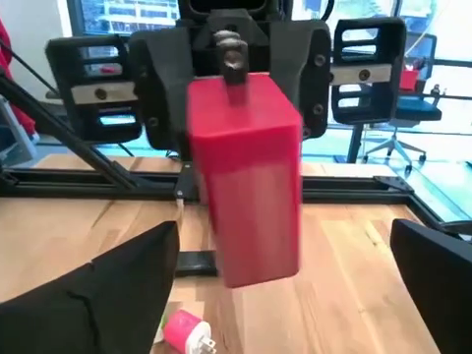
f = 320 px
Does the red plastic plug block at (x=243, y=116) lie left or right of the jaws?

Left

